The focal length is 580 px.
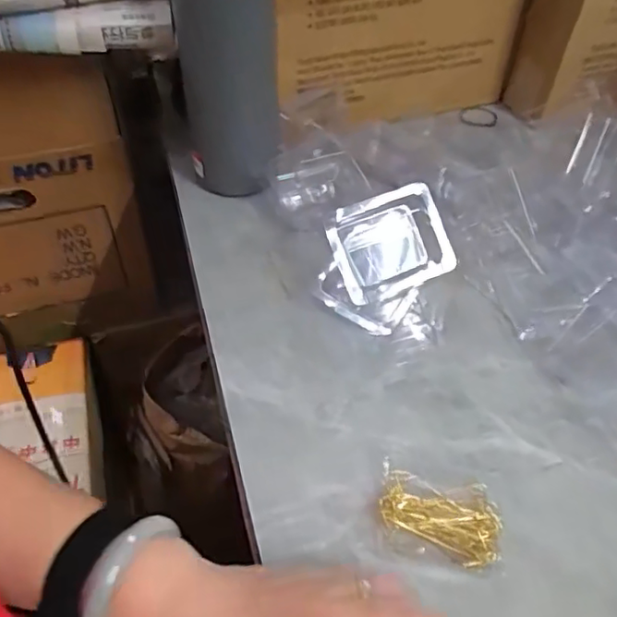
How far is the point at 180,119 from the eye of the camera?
0.599 m

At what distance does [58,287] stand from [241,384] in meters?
0.463

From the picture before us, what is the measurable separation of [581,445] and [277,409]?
0.209 m

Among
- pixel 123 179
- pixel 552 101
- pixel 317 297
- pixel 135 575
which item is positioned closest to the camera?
pixel 135 575

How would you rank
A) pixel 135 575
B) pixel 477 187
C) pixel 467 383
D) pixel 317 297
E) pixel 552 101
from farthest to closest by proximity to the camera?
1. pixel 552 101
2. pixel 477 187
3. pixel 317 297
4. pixel 467 383
5. pixel 135 575

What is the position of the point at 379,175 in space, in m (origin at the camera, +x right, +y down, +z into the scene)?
(0.070, -0.132, 0.568)

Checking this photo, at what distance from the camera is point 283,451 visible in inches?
15.46

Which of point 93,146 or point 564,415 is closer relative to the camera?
point 564,415

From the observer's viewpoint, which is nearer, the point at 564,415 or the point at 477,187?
the point at 564,415

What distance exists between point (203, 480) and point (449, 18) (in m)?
0.625

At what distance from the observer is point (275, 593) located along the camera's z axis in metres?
0.284

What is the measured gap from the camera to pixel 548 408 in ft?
1.366

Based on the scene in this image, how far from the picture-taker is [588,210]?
50.8 cm

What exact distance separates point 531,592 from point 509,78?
0.548m

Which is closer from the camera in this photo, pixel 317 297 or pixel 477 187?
pixel 317 297

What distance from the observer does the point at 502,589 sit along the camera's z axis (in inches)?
13.17

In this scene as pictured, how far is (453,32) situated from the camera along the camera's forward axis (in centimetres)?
59.9

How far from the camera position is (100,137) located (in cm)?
63.7

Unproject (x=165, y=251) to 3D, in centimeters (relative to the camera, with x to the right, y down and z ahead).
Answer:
(-28.5, -11.5, 116.0)

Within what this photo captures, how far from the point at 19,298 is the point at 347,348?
0.533 metres

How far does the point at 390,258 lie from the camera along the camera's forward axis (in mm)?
469

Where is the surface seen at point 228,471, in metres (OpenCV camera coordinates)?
(-0.103, 0.210, 0.765)

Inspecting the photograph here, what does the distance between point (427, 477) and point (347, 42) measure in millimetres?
424
